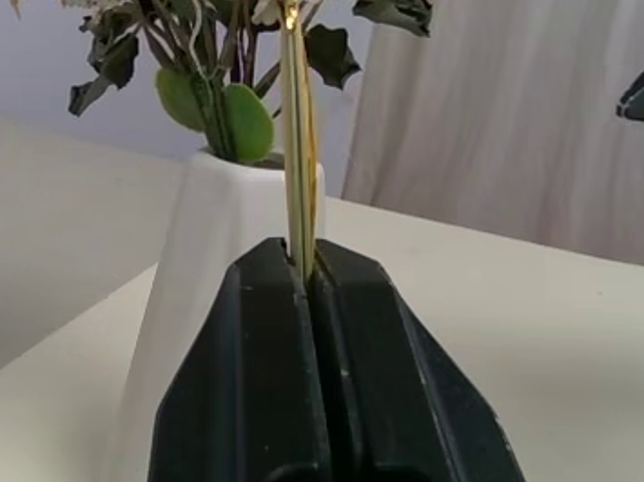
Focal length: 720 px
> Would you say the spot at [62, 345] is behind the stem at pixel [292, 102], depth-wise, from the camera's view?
Yes
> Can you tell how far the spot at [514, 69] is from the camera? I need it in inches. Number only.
53.7
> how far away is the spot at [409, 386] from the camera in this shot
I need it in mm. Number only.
69
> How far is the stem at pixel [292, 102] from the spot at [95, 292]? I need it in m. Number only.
0.385
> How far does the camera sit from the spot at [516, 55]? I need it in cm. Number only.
135.8
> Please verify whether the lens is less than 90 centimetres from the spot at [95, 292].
Yes
